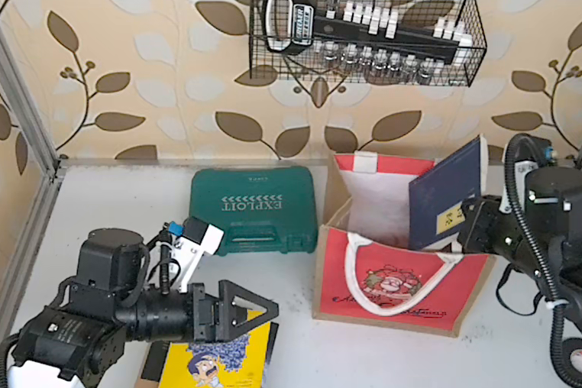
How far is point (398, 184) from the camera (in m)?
0.926
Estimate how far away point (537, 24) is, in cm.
99.6
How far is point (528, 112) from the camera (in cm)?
114.1
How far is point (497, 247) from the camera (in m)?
0.651
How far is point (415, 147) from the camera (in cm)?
120.9
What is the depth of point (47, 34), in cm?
102.3
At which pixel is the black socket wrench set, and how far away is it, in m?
(362, 33), 0.844 m
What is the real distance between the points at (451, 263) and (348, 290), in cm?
15.9
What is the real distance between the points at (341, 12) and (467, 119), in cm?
44.6
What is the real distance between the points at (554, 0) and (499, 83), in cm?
17.9
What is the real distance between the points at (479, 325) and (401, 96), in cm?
46.7
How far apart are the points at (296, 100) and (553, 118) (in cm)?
53.6
